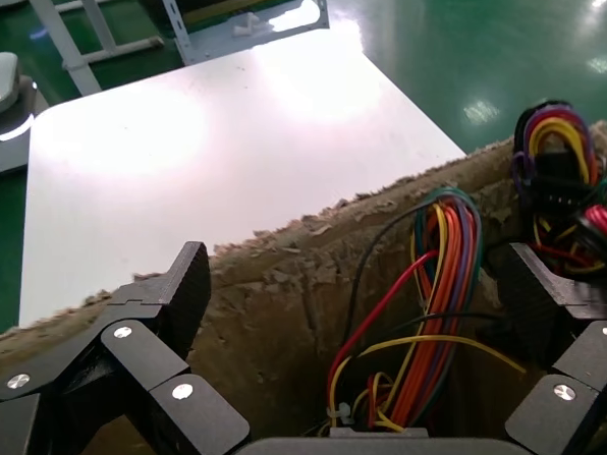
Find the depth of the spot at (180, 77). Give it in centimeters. 82.4 cm
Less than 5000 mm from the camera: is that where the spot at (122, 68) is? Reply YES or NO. YES
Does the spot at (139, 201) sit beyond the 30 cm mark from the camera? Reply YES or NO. YES
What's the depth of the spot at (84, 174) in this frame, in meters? 0.681 m
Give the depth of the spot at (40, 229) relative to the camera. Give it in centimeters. 61.4 cm
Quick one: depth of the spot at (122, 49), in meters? 2.279 m
